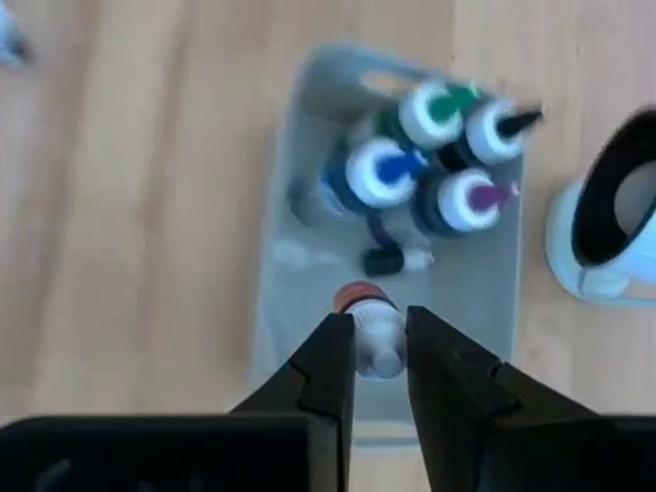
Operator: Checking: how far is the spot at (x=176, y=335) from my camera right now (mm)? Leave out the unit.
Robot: 261
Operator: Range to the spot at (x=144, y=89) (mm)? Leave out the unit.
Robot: 263
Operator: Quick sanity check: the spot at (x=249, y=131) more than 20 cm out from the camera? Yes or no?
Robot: Yes
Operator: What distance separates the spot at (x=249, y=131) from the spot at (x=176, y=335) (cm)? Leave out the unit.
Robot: 13.3
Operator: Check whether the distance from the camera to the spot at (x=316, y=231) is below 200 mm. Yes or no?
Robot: No
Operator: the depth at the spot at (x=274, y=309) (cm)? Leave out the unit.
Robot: 28.0
